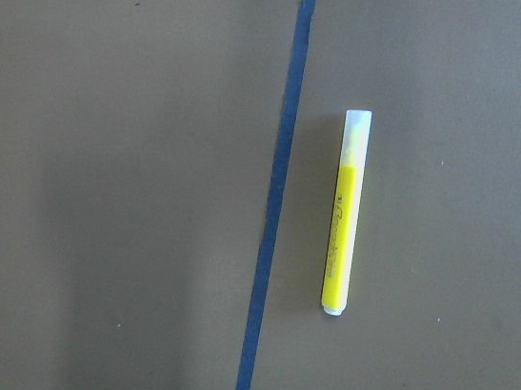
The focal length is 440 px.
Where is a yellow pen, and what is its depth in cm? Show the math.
Location: (356, 127)
Endpoints: (331, 314), (359, 110)
Span in the image = √((359 - 331)² + (314 - 110)²) = 206 px
Actual span ≈ 13.2 cm
Depth = focal length · actual span / span in the image = 440 · 13.2 / 206 = 28.2 cm
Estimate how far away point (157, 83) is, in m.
0.294
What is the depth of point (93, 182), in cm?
30.3
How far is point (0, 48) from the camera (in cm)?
29.9
